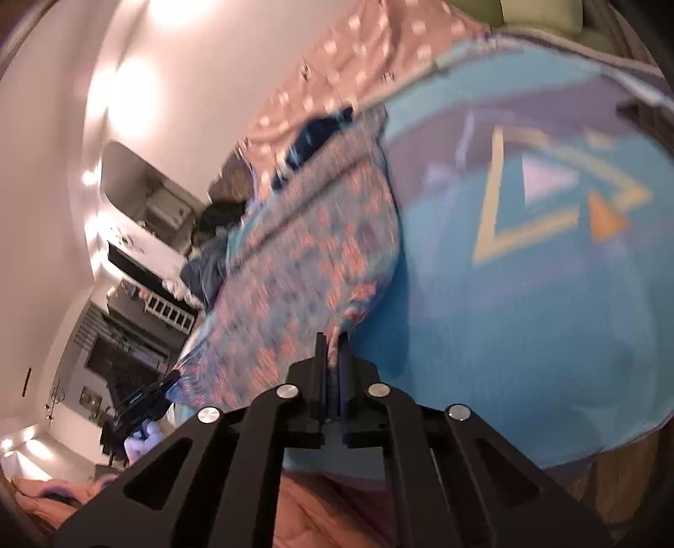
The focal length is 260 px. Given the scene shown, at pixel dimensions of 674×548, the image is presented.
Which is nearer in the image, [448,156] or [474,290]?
[474,290]

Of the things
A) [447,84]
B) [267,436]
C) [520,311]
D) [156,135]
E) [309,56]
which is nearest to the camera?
[267,436]

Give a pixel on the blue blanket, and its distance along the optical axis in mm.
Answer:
(527, 337), 88 mm

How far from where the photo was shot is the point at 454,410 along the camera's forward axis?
0.221 ft

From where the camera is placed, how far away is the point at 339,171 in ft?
1.27

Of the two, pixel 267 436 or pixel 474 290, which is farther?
pixel 474 290

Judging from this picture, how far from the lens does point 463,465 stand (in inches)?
1.86

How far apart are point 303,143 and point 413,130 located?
0.44 meters

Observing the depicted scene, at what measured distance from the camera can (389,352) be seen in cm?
14.4

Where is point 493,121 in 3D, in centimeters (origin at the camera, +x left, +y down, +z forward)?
(-15.5, -14.9, 18.4)

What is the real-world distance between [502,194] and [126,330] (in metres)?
5.60

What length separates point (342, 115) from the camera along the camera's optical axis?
0.64 metres

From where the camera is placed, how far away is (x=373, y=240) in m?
0.21

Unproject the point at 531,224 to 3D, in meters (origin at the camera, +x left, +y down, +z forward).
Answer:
(-0.111, -0.028, 0.112)

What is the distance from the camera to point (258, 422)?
0.06m

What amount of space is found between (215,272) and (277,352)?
3.667 ft

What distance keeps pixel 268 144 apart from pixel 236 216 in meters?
0.48

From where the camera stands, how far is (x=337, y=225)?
0.915ft
